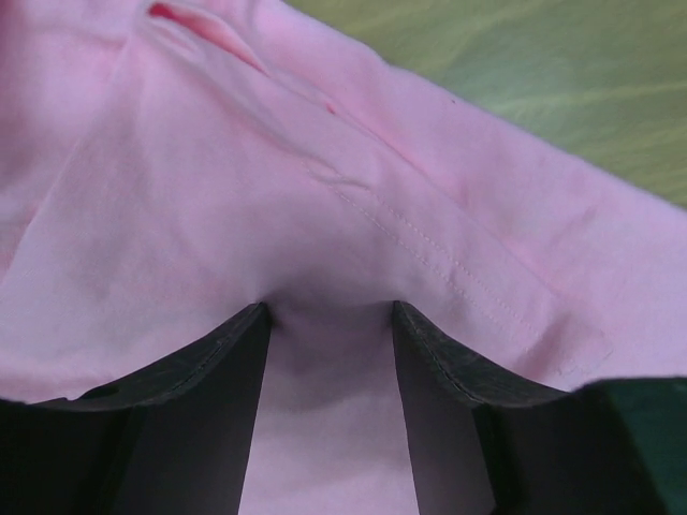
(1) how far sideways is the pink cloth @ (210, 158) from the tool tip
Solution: Left by 3.8 cm.
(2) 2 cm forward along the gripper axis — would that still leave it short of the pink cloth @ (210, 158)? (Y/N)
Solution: Y.
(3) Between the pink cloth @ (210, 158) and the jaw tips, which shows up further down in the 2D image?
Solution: The jaw tips.
